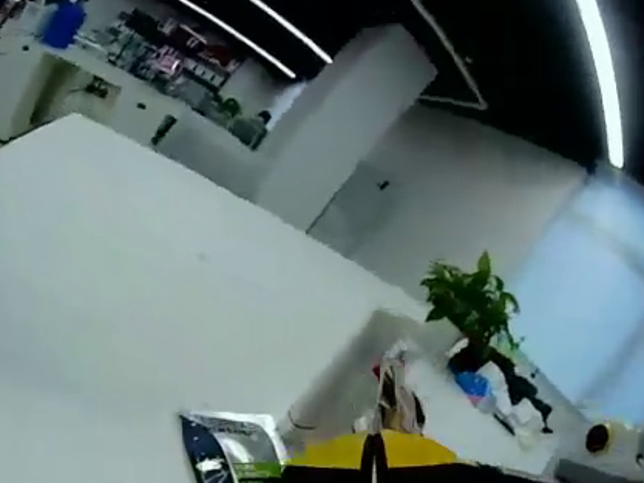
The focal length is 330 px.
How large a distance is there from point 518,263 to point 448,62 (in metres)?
2.135

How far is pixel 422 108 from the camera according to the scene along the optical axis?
3.614m

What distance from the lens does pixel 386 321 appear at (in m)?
0.284

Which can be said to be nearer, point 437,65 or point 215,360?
point 215,360

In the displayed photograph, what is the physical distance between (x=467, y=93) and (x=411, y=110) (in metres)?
0.817

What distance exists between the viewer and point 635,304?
1427 mm

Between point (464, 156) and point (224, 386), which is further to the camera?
point (464, 156)

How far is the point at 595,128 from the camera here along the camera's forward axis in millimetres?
1922

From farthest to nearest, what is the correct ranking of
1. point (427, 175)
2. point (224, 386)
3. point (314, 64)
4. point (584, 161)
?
point (314, 64) > point (427, 175) > point (584, 161) > point (224, 386)

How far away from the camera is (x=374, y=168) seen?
3.615 metres

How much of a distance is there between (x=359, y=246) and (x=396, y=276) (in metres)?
0.586

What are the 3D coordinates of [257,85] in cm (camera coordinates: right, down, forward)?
(-132.3, -307.5, 580.8)

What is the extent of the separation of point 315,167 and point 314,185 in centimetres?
18.7

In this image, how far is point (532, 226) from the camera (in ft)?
7.253

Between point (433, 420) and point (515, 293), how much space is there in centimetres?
193.7

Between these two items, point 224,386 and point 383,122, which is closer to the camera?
point 224,386

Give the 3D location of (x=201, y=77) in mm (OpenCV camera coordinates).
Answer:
(-2350, -3183, 5398)

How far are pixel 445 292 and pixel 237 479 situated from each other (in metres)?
0.932

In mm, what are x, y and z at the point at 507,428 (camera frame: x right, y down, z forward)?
(591, 588, 798)

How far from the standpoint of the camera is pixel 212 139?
1.174m

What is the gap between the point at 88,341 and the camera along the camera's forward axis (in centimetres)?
25.2

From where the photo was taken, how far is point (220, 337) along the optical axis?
0.409 metres

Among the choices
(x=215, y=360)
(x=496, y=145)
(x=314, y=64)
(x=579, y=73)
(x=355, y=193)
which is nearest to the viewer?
(x=215, y=360)
